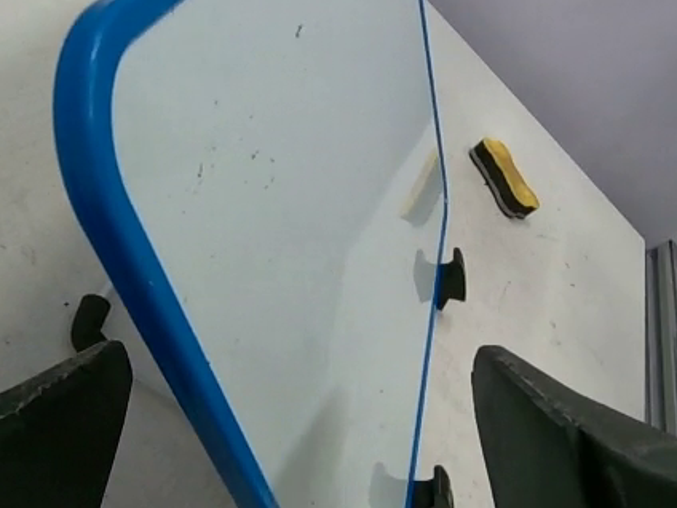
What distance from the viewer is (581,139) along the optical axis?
2.545 feet

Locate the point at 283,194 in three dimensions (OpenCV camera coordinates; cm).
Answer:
(-1.2, -1.3, 13.7)

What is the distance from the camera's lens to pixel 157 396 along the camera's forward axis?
22.5 centimetres

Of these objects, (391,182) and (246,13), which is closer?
(246,13)

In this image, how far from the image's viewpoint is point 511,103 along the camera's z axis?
0.70 metres

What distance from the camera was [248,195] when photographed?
0.12 metres

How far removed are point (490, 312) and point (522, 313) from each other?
0.133 feet

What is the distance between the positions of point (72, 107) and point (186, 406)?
51 millimetres

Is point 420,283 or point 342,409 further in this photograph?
point 420,283

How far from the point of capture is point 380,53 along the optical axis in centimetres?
24.0

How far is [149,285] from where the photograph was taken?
0.09 m

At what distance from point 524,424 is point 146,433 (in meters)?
0.15

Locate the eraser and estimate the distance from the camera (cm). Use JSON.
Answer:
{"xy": [503, 178], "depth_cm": 52.5}

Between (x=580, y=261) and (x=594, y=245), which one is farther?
(x=594, y=245)

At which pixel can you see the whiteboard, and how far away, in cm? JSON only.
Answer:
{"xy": [285, 186], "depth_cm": 13.8}

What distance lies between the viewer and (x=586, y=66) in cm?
73.8

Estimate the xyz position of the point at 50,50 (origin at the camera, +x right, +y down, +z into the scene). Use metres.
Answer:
(-0.134, -0.094, 0.290)

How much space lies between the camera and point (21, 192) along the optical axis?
0.777 ft

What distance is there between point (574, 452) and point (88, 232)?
7.4 cm
